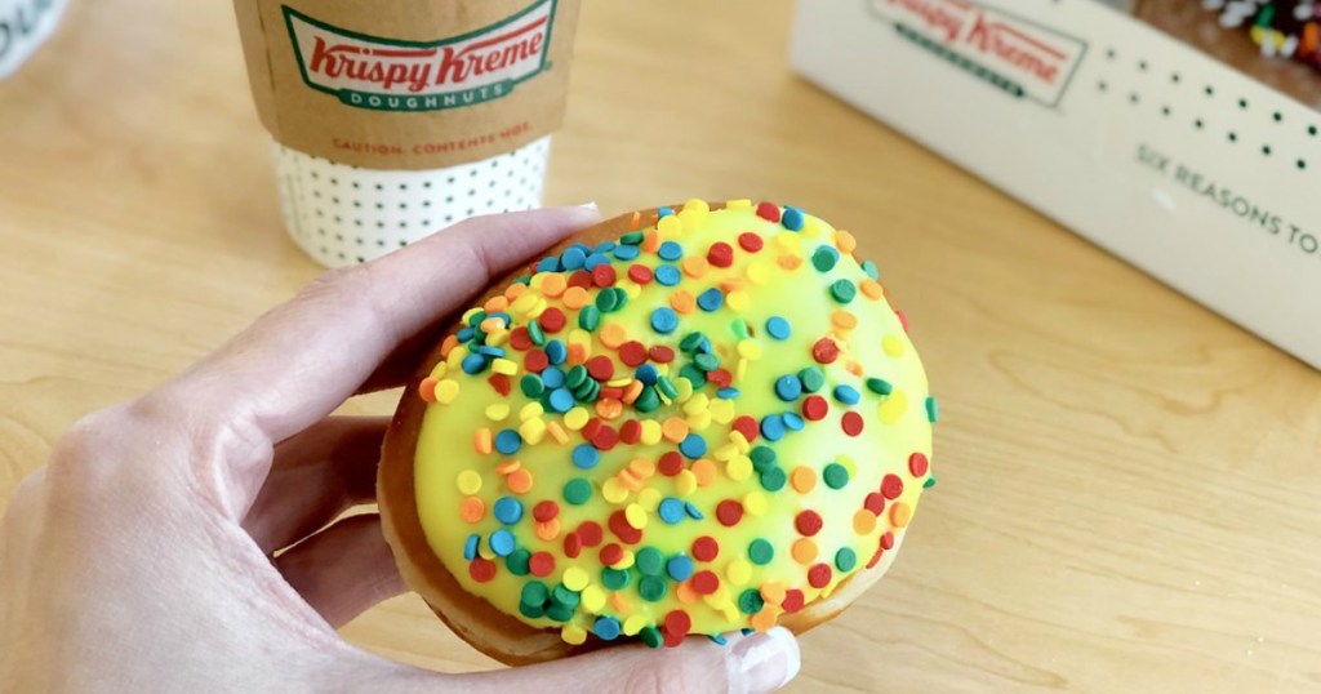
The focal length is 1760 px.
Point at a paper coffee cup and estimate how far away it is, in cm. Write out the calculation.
Location: (395, 200)
Edges: (284, 216), (543, 181)
Apparent size = sqrt((543 - 284)^2 + (216 - 181)^2) = 261 px
Real size: about 5.9 cm
Depth = focal length * real size / apparent size = 1760 * 5.9 / 261 = 39.8 cm
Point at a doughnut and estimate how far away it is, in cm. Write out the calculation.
Location: (659, 437)
Edges: (386, 537), (910, 346)
Apparent size = sqrt((910 - 386)^2 + (537 - 346)^2) = 558 px
Real size: about 9.6 cm
Depth = focal length * real size / apparent size = 1760 * 9.6 / 558 = 30.3 cm
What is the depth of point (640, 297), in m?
0.313
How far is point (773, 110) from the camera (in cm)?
47.9
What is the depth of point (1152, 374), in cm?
41.8
